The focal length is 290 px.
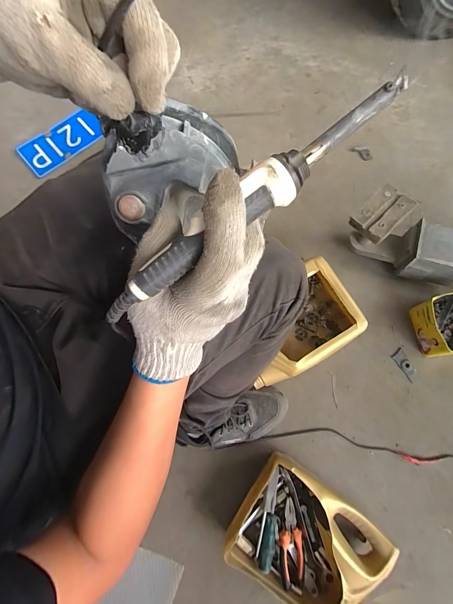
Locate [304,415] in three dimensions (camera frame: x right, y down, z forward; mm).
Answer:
(192, 275, 680)

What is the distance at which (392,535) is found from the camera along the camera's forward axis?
0.57 m

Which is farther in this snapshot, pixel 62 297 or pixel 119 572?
pixel 62 297

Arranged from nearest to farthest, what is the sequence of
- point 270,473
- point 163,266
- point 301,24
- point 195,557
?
point 163,266, point 270,473, point 195,557, point 301,24

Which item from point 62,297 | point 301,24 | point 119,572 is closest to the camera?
point 119,572

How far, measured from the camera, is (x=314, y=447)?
2.114 feet

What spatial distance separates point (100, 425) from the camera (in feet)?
1.06

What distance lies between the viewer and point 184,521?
0.65 metres

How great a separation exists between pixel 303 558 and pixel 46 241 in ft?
2.44

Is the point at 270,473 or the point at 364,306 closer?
the point at 270,473

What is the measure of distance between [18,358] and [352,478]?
2.177ft

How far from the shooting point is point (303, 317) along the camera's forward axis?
71.9 centimetres

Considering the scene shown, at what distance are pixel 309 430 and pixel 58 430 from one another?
0.53 m

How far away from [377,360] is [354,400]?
11.6 cm

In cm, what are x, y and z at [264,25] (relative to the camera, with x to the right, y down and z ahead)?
(14.2, -94.9, 101.4)

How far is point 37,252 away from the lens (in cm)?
35.2

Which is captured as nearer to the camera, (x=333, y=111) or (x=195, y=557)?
(x=195, y=557)

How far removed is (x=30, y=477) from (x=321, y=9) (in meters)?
1.48

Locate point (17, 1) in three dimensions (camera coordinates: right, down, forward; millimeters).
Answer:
(-108, -158, 168)

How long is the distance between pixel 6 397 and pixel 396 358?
737 millimetres

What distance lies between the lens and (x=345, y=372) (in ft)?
2.23

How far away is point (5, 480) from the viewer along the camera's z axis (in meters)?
0.29

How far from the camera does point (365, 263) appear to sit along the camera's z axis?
744mm
